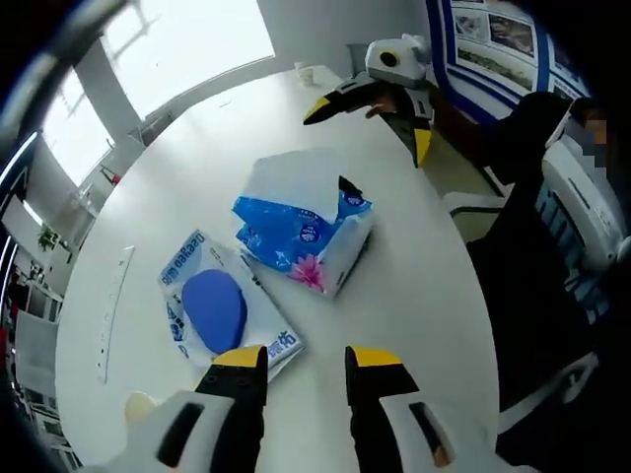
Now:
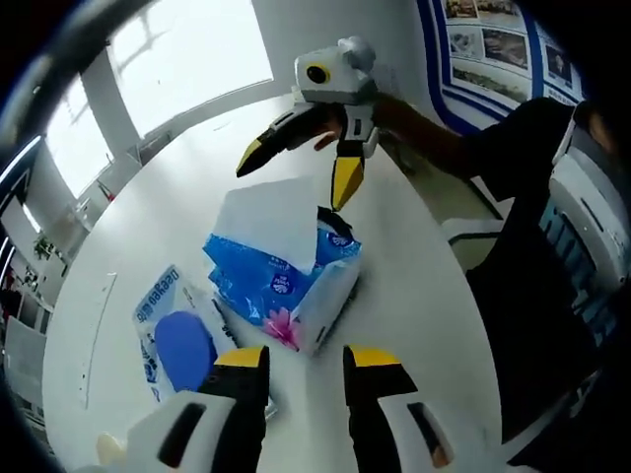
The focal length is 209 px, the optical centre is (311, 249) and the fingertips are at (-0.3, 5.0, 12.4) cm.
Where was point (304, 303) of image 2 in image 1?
[327, 249]
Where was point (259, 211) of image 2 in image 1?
[288, 173]
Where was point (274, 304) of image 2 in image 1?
[301, 252]
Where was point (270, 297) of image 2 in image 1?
[298, 245]
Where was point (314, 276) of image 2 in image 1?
[336, 226]
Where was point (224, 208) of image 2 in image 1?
[253, 174]
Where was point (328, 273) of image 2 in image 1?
[347, 225]
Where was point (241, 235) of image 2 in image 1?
[271, 194]
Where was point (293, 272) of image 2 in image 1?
[320, 222]
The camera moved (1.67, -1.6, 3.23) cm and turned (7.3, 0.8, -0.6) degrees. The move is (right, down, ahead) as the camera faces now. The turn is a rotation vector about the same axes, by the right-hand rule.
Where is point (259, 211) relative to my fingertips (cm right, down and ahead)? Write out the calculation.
Same point in image 1: (288, 173)
Lens distortion: small
With the camera's turn undone = (288, 173) rotated by (-7.3, -0.8, 0.6) degrees = (287, 202)
Shift in x = 287 − 259 = 28 px
Pixels from centre = 287 − 311 = -24 px
Depth = (focal length × move right − pixels from centre × move ahead) / shift = (209 × 1.67 − (-24) × 3.23) / 28 = (349.03 − (-77.52)) / 28 = 426.55 / 28 = 15.2 cm
Right of the camera ≈ -3.9 cm
Down from the camera ≈ -2.9 cm
From the fingertips = (right, down, depth) − fingertips = (-3.9, -2.9, 15.2) − (-0.3, 5.0, 12.4) = (-3.6, -7.9, 2.8) cm
Between the fingers? no
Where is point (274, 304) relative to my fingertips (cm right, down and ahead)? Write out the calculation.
Same point in image 1: (301, 252)
Lens distortion: too large to triangulate
Depth ≈ 14.7 cm
Right of the camera ≈ -2.7 cm
Down from the camera ≈ 4.0 cm
From the fingertips = (right, down, depth) − fingertips = (-2.7, 4.0, 14.7) − (-0.3, 5.0, 12.4) = (-2.4, -1.0, 2.3) cm
Between the fingers? no
